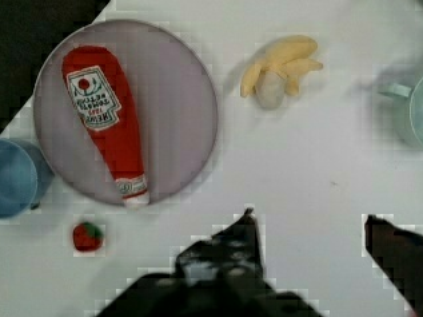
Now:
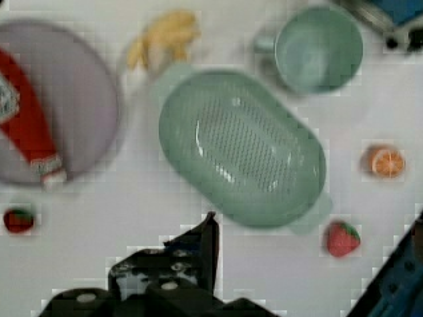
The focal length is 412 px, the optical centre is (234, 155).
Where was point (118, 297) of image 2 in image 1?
on the gripper
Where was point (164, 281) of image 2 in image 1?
on the gripper
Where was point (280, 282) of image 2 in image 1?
[149, 239]
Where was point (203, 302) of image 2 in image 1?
on the gripper
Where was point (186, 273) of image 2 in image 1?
on the gripper
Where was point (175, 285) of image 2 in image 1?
on the gripper
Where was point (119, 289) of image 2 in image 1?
on the gripper
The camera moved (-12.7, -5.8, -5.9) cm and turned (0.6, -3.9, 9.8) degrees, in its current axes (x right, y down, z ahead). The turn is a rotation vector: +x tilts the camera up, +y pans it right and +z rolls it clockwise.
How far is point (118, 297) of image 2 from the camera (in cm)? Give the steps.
In image 1: it moves with the camera, so can't triangulate
Depth ~ 10.1 cm
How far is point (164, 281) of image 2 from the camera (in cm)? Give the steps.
In image 1: it moves with the camera, so can't triangulate
Depth ~ 10.5 cm
